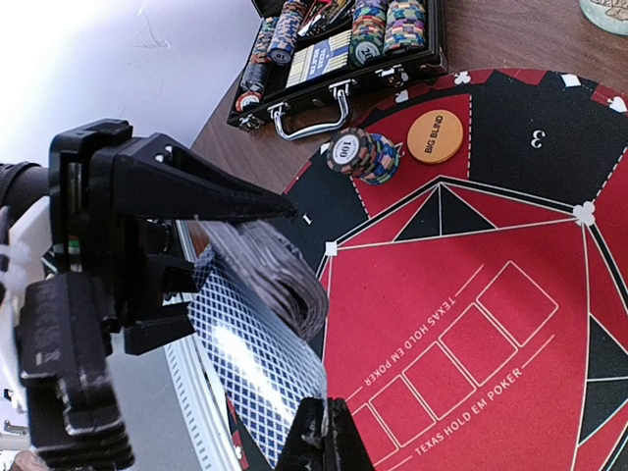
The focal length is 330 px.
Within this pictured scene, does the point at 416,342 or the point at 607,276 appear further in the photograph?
the point at 416,342

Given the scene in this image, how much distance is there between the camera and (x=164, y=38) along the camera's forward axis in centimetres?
48.6

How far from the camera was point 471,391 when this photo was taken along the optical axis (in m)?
0.186

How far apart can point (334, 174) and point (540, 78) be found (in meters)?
0.205

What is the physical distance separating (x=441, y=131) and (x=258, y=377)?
22.3 cm

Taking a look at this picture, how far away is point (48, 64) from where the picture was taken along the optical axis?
396 mm

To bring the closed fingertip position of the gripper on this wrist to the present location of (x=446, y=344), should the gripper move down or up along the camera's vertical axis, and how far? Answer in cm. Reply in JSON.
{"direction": "down", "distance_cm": 2.2}

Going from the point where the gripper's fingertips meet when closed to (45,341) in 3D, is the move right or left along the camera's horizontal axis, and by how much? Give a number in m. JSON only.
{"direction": "left", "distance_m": 0.063}

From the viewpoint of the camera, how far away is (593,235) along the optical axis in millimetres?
159

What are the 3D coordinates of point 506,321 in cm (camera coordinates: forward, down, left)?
(18.5, 5.7, -12.0)

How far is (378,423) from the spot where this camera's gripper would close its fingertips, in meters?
0.163

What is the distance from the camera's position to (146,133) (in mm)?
590

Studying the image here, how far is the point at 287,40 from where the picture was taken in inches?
15.25

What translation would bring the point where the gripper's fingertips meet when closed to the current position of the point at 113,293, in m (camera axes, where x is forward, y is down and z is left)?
(0.023, -0.030, 0.084)

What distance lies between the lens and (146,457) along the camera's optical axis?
0.437m

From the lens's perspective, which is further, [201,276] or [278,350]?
[201,276]

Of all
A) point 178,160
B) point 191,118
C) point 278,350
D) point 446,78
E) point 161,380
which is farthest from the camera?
point 191,118

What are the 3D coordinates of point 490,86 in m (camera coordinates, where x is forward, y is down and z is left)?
(0.228, -0.118, -0.139)

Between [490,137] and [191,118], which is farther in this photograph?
[191,118]

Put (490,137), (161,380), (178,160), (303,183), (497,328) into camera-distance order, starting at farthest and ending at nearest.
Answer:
(161,380), (303,183), (490,137), (497,328), (178,160)

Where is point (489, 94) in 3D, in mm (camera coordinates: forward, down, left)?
(227, -110, -136)

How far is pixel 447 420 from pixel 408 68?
28.0 centimetres

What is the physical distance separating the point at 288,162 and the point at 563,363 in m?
0.323

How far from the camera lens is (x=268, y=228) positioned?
0.445 feet

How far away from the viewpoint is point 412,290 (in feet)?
0.771

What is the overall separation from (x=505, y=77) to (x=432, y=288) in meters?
0.179

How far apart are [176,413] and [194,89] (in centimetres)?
57.0
